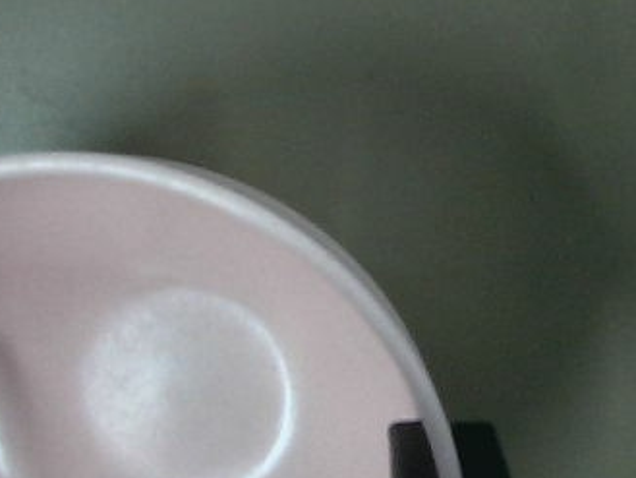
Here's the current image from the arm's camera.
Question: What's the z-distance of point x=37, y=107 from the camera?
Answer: Depth: 181mm.

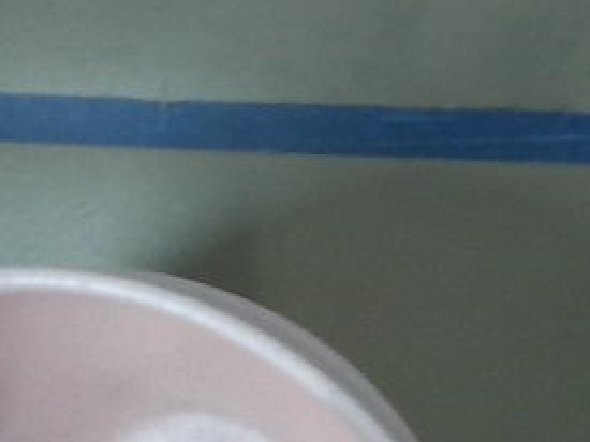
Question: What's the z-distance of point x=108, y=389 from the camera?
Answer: Depth: 195mm.

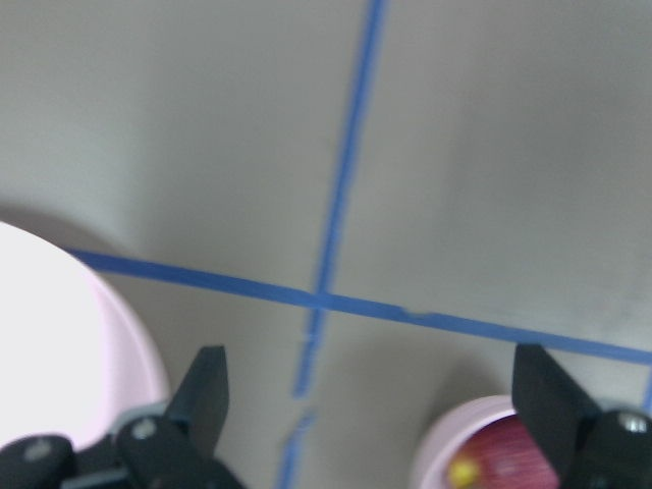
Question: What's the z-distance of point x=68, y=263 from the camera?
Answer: Depth: 238mm.

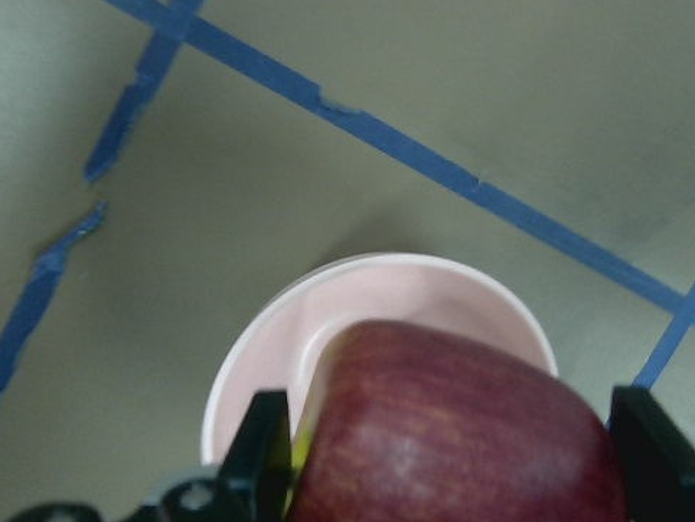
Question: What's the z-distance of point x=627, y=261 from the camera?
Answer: Depth: 285mm.

